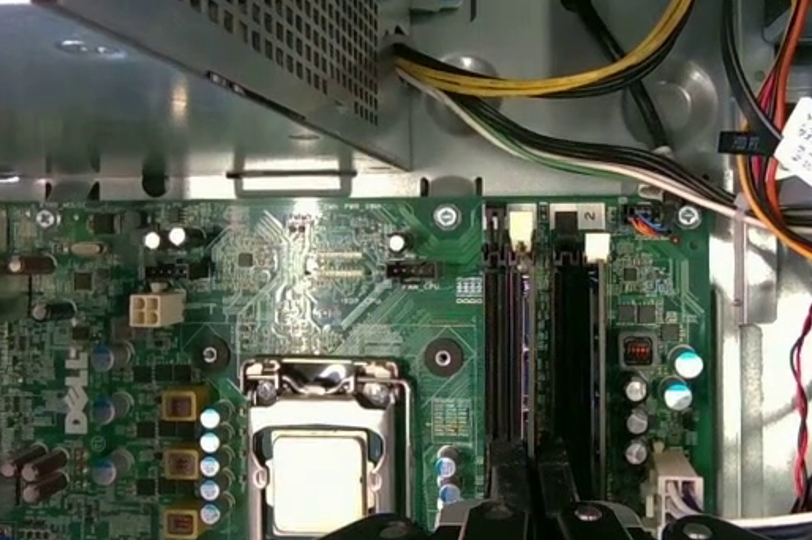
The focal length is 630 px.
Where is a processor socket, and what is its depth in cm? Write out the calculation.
Pixel: (327, 419)
Edges: (250, 462), (410, 455)
Span in pixels = sqrt((410 - 250)^2 + (462 - 455)^2) = 160 px
Physical span ≈ 4.9 cm
Depth = focal length * physical span / span in pixels = 630 * 4.9 / 160 = 19.3 cm
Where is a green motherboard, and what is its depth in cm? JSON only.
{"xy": [158, 329], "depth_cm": 20.0}
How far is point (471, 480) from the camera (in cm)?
19.0
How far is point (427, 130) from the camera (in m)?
0.204
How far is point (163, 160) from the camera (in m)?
0.167
